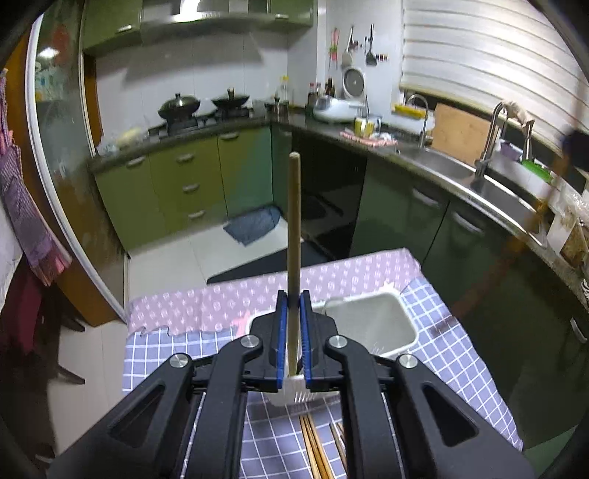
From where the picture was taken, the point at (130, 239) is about 138 cm away.
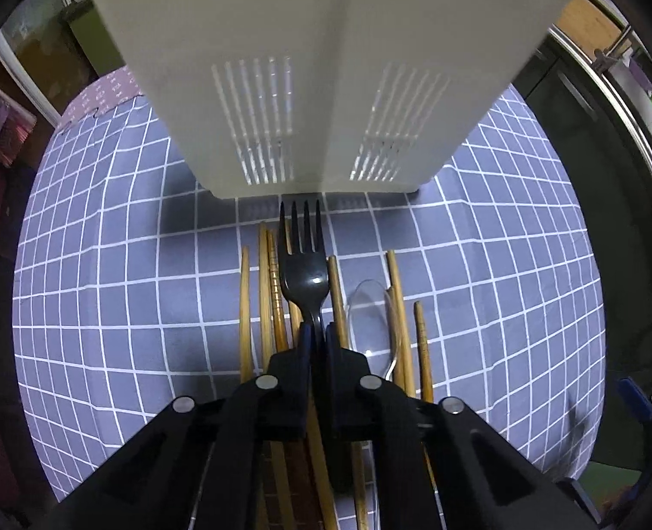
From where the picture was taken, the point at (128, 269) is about 13 cm away.
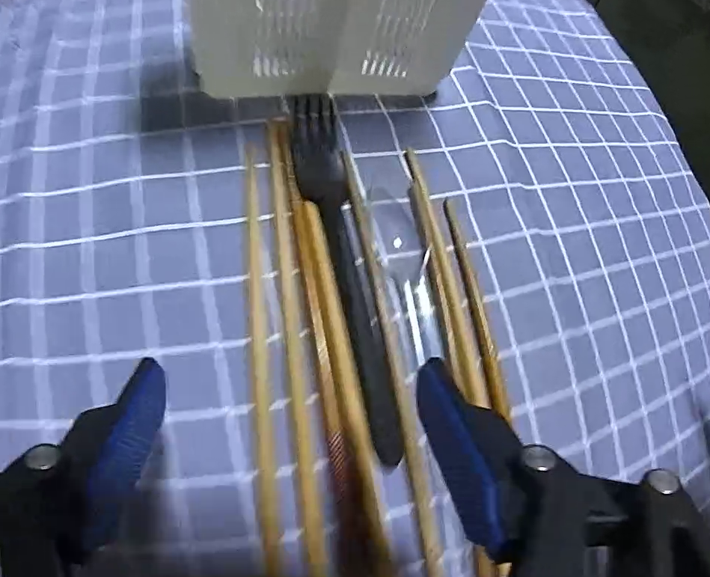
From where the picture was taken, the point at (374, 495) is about 18 cm away.
